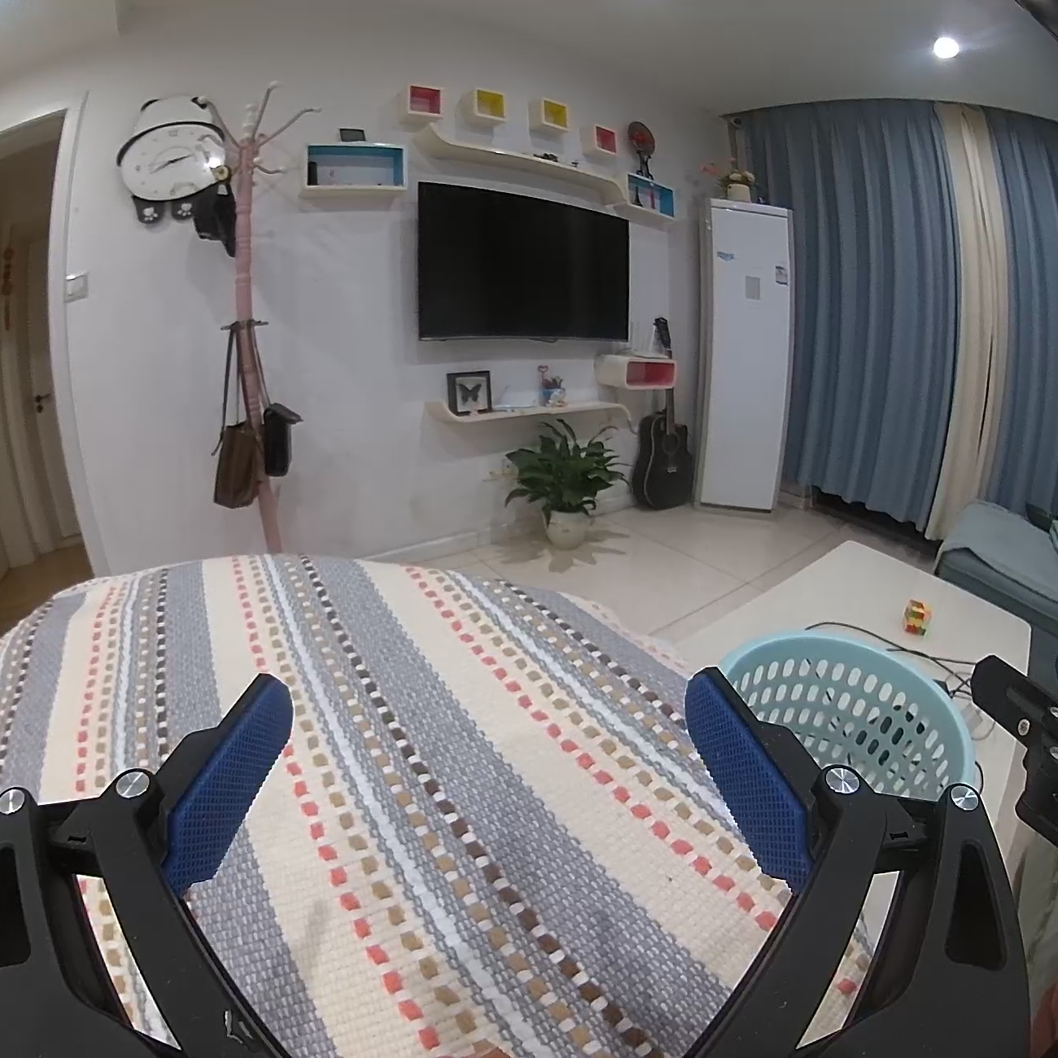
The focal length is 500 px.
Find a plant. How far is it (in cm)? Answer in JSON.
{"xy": [564, 475], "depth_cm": 197.0}
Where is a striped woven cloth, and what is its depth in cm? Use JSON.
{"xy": [487, 842], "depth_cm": 17.6}
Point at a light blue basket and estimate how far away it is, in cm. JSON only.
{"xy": [858, 706], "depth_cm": 39.4}
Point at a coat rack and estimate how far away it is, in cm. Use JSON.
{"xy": [243, 152], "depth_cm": 100.4}
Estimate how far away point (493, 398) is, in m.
2.001
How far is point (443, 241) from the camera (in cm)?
159.8
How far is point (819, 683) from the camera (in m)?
0.419
